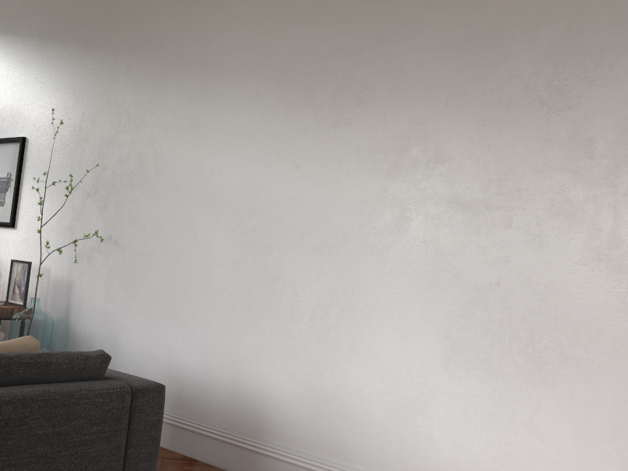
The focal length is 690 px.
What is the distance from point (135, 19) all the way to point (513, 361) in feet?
12.7

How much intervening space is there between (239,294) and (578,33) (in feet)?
7.99

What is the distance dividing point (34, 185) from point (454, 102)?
393 cm

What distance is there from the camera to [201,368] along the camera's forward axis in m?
4.50

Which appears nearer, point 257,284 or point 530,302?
point 530,302

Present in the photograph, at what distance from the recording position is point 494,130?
11.4 feet

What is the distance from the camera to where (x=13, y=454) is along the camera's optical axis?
108 inches

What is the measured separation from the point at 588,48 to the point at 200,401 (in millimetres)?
3065

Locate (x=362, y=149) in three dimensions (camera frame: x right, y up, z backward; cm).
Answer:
(27, 49, -394)

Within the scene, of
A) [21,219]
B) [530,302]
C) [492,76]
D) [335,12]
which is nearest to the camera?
[530,302]

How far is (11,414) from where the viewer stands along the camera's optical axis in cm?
273

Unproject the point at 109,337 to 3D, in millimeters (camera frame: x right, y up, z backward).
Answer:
(-1523, -759, -5107)

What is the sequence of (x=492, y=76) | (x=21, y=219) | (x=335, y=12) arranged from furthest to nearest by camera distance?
(x=21, y=219) > (x=335, y=12) > (x=492, y=76)

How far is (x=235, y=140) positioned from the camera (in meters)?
4.55

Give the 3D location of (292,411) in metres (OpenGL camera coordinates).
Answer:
(-0.12, -1.03, -4.02)

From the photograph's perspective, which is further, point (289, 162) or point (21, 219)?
point (21, 219)

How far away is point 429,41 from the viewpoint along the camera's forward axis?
12.3 ft

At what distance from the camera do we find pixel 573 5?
3300 millimetres

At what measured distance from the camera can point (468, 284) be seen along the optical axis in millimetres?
3455

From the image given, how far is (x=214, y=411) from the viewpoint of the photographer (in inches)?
173

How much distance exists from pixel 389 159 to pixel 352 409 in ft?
4.56

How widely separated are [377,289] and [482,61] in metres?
1.31

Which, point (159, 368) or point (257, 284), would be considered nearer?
point (257, 284)
